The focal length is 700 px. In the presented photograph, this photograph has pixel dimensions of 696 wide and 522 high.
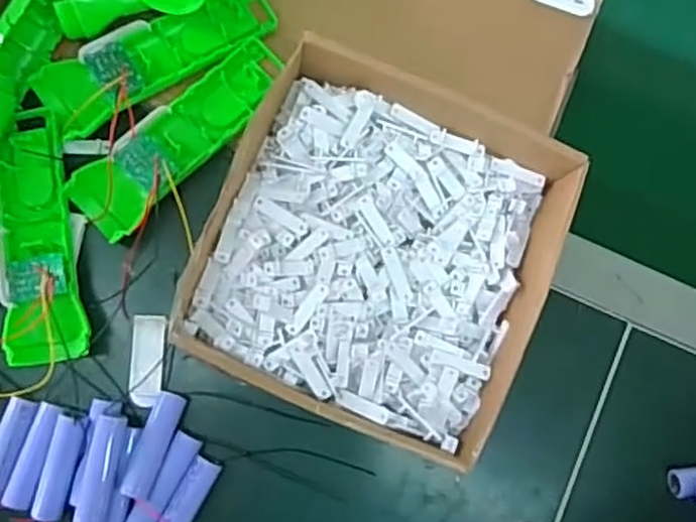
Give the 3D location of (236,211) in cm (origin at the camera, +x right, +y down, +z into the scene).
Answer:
(-6.8, -3.1, 42.9)

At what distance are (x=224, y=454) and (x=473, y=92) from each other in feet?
1.015

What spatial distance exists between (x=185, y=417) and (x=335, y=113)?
0.224m

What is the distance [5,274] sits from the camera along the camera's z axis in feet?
1.435

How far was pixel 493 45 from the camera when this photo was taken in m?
0.515

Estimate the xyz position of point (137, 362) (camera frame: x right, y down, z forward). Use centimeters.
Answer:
(-13.7, 6.6, 45.4)

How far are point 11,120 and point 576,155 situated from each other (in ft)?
1.179

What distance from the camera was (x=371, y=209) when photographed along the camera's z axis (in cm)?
45.9

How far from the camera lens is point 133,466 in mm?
431

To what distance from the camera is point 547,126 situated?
50.0cm

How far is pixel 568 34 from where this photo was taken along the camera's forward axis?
20.08 inches

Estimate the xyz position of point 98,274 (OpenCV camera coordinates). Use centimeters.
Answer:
(-17.1, 0.9, 48.1)

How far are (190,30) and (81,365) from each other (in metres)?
0.239

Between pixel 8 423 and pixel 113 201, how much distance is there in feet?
0.504

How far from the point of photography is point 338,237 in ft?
1.477

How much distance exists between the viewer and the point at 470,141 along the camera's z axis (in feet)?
1.486

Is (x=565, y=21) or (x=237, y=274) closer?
(x=237, y=274)

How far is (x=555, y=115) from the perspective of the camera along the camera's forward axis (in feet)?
1.642

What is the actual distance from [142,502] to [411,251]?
22.9 centimetres

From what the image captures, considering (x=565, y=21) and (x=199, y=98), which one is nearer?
(x=199, y=98)

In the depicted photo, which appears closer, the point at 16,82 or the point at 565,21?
the point at 16,82
